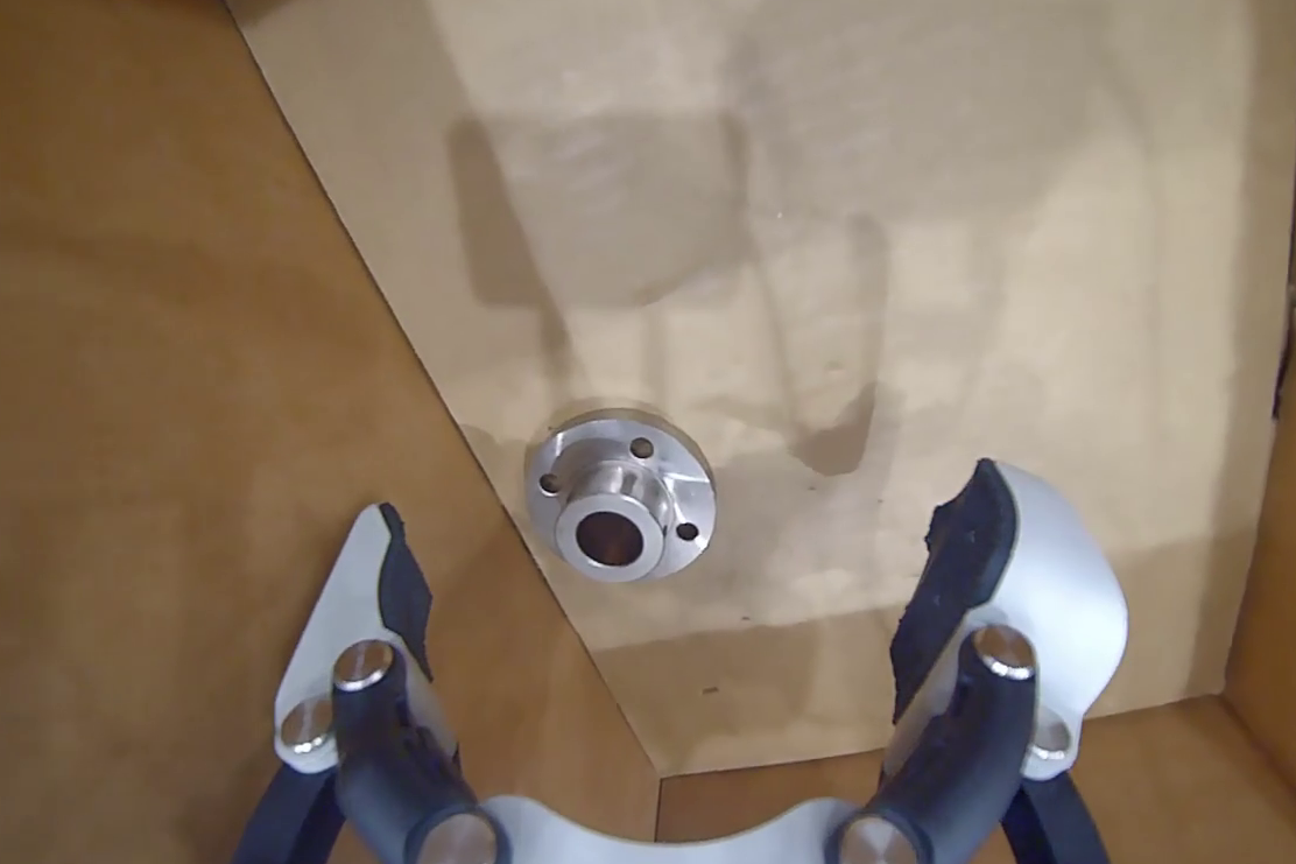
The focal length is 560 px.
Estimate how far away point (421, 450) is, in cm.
14.6
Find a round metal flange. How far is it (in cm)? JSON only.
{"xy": [619, 486], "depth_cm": 14.8}
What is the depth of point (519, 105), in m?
0.118
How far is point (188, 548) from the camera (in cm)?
9.0
